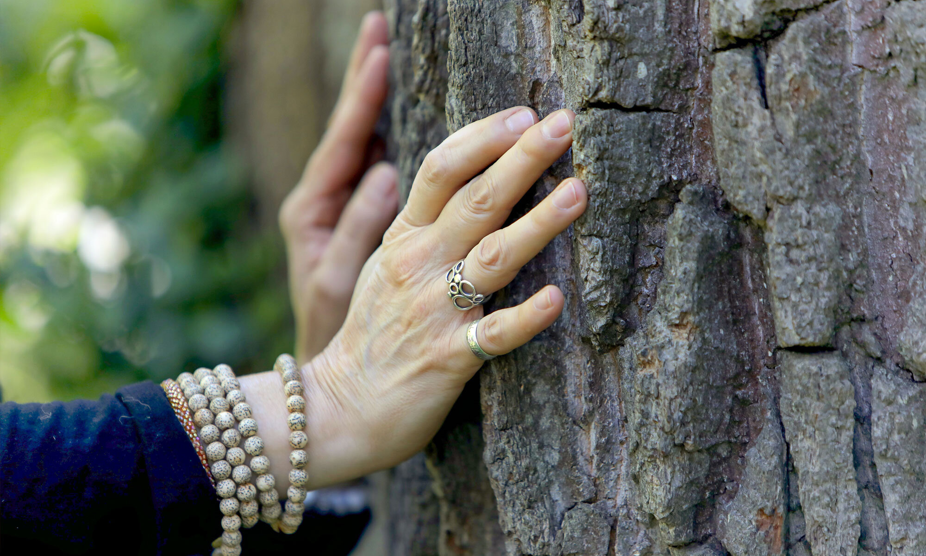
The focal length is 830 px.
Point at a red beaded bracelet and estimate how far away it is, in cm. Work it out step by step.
Location: (186, 420)
Opposite edges: (166, 379), (215, 484)
Size in the image = sqrt((215 - 166)**2 + (484 - 379)**2) = 116 px
Physical size ~ 5.0 cm
Depth = focal length * physical size / size in the image = 830 * 5.0 / 116 = 35.8 cm
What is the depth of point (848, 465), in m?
0.29
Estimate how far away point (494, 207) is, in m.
0.33
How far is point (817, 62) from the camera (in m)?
0.28
